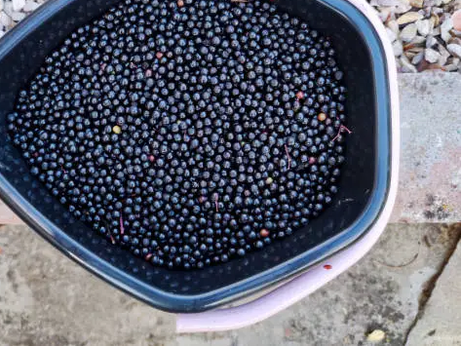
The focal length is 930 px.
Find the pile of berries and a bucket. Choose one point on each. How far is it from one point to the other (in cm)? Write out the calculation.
Pile of berries: at (186, 124), depth ~ 71.1 cm
Bucket: at (258, 266), depth ~ 69.5 cm
Gap in the image plane ~ 11.9 cm
Depth gap = 71.1 - 69.5 = 1.6 cm
Straight-line distance = sqrt(gap in the image plane**2 + depth gap**2) = sqrt(11.9**2 + 1.6**2) = 12.0 cm
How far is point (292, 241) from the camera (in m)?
0.705
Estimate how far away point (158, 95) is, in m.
0.713
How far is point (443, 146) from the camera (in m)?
0.788
